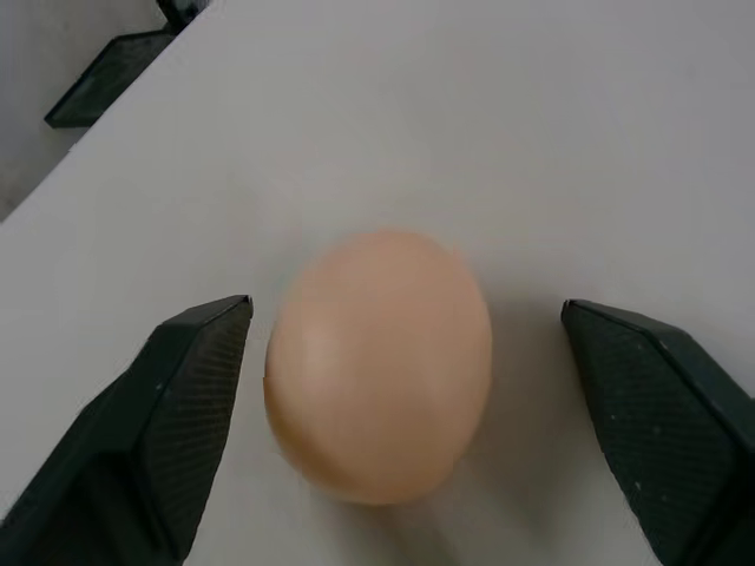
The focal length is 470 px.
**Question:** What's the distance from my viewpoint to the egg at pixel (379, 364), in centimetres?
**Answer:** 7.6

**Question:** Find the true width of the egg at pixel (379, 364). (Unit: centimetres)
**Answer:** 4.2

